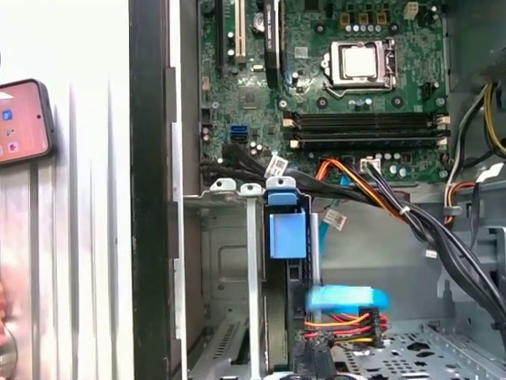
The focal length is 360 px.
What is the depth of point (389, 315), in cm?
37.0
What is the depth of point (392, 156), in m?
0.354
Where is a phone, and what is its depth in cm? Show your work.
Pixel: (20, 118)
Edges: (17, 82), (27, 159)
Apparent size = √((27 - 17)² + (159 - 82)²) = 78 px
Actual size ≈ 7.7 cm
Distance from the camera = focal length · actual size / apparent size = 360 · 7.7 / 78 = 35.5 cm
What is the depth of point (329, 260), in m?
0.369
